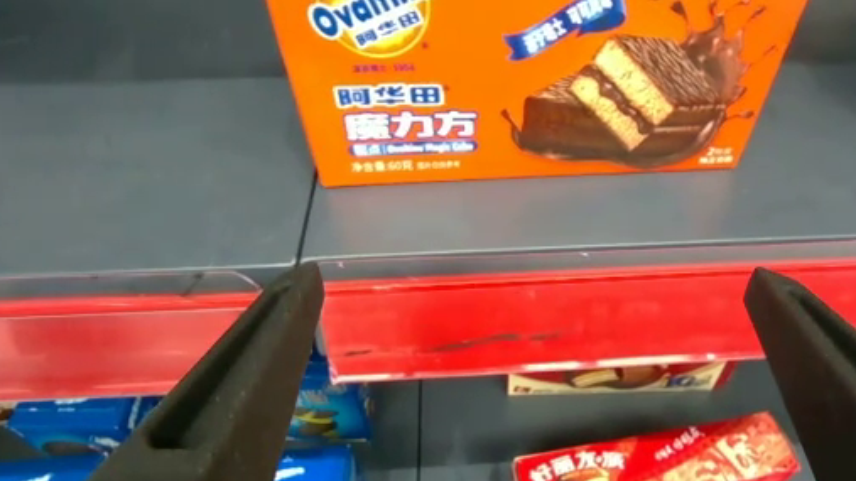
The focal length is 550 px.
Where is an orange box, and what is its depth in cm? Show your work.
Location: (458, 88)
Edge pixels: (294, 91), (767, 91)
Apparent size = 767 - 294 = 473 px
Real size ≈ 17.2 cm
Depth = focal length * real size / apparent size = 550 * 17.2 / 473 = 20.0 cm
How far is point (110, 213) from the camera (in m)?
0.216
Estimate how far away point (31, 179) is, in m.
0.228
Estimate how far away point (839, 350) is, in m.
0.097
